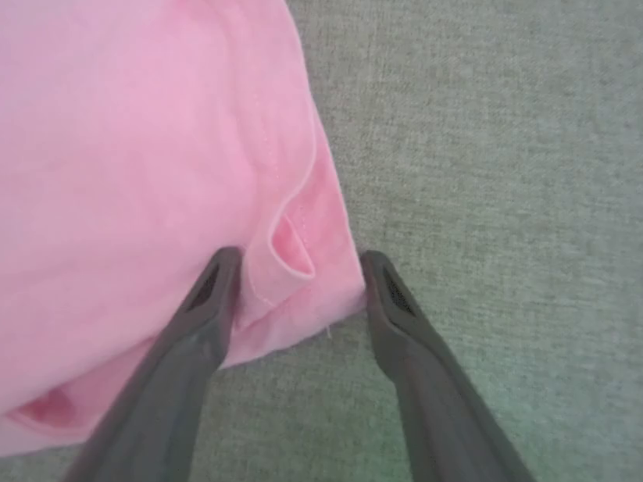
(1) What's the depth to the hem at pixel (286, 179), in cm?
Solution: 10.5
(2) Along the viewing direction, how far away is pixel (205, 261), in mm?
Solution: 103
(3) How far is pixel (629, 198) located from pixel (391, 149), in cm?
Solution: 6.1
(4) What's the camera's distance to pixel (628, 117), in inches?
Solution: 4.3
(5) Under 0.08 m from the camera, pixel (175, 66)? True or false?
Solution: False.
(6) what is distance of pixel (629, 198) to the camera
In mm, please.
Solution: 104
